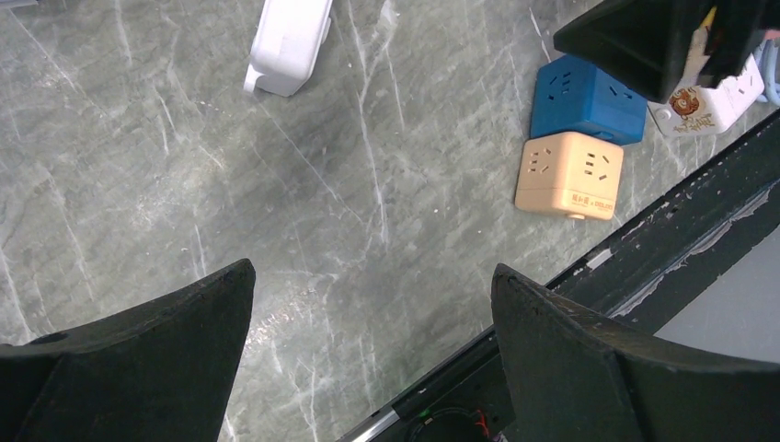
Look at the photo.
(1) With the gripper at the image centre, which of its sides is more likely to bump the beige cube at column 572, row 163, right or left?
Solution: right
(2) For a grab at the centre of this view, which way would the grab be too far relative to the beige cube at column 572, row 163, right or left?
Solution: left
